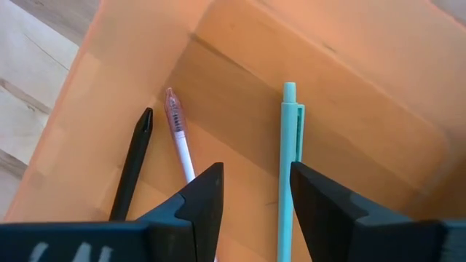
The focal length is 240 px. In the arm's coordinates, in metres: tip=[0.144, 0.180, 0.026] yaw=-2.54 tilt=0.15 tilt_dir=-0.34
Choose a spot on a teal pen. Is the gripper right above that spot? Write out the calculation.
Teal pen: at (292, 128)
Going straight down, the gripper lands at: (260, 147)
Error right in the picture ≈ 0.018 m
Error up in the picture ≈ 0.014 m
Picture right, in the arm's axes = (cos(yaw), sin(yaw)) = (cos(-2.54), sin(-2.54)) = (-0.824, -0.566)
Picture up, in the arm's axes = (-sin(yaw), cos(yaw)) = (0.566, -0.824)
Move = error right · picture right + error up · picture up = 0.018 · (-0.824, -0.566) + 0.014 · (0.566, -0.824) = (-0.007, -0.022) m
New position = tip + move = (0.144, 0.180) + (-0.007, -0.022) = (0.137, 0.158) m
Distance to move = √((-0.007)² + (-0.022)²) = 0.023 m
Lined up (within 0.02 m)? 0.023 ≥ 0.02, so no
